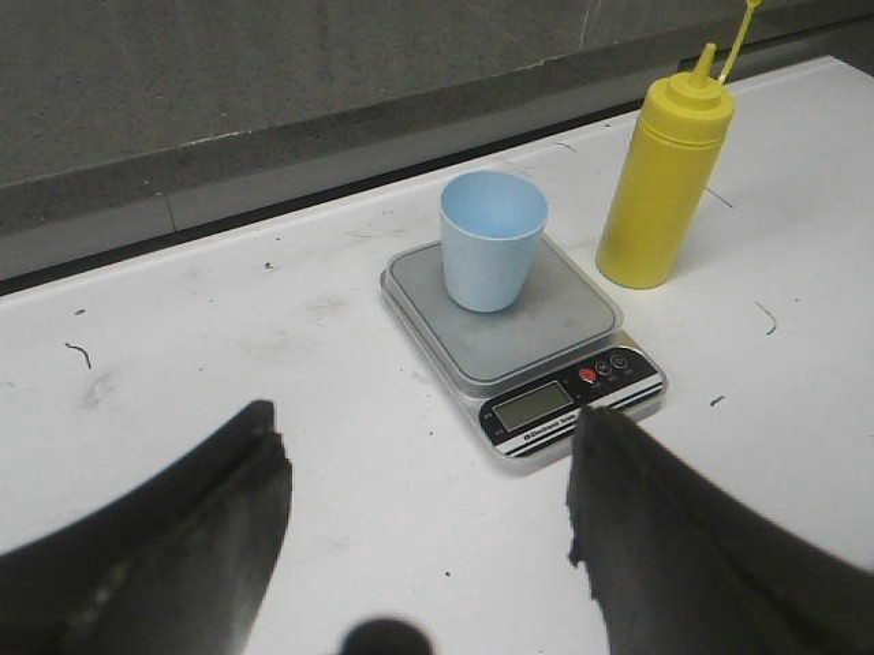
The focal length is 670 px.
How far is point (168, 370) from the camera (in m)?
0.491
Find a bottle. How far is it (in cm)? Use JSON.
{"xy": [687, 109], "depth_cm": 44.9}
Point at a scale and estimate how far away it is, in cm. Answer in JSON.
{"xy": [523, 365], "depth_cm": 46.4}
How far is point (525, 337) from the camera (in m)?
0.480
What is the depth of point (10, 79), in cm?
49.8
